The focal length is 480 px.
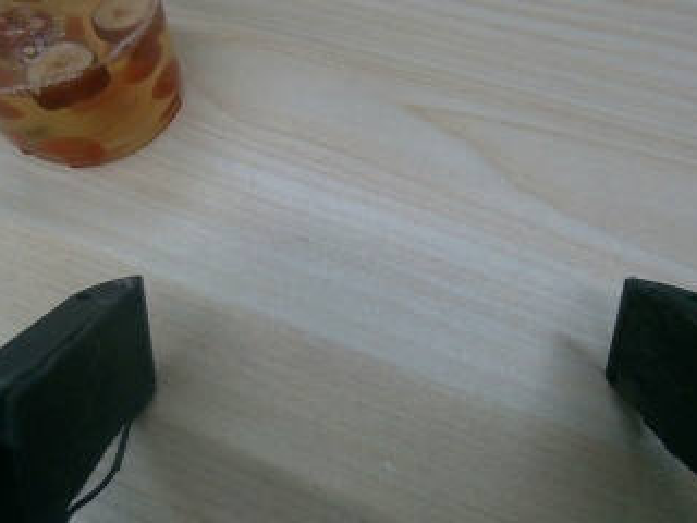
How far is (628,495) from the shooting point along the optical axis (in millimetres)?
89

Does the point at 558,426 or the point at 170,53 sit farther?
the point at 170,53

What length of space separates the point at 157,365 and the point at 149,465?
0.77 inches

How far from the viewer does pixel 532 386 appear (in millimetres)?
98

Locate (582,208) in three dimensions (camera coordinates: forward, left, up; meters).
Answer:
(0.118, -0.058, 0.013)

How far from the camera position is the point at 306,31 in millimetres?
147

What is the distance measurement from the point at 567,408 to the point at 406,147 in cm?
7.3

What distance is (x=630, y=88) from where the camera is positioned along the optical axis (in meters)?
0.14

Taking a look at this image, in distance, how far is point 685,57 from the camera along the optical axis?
14.4 cm

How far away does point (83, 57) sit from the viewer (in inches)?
4.03

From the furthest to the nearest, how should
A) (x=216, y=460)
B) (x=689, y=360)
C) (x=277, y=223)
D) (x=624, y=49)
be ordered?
(x=624, y=49) > (x=277, y=223) > (x=216, y=460) > (x=689, y=360)

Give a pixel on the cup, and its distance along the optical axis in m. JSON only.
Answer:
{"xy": [57, 75], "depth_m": 0.100}

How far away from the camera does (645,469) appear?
91mm

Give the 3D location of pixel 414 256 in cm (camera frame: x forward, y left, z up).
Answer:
(11.1, -1.5, 0.1)

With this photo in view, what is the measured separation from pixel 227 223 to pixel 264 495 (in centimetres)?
6.1

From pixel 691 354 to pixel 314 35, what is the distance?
0.13 m

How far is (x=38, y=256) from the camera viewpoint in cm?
10.9

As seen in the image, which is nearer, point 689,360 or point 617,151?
point 689,360
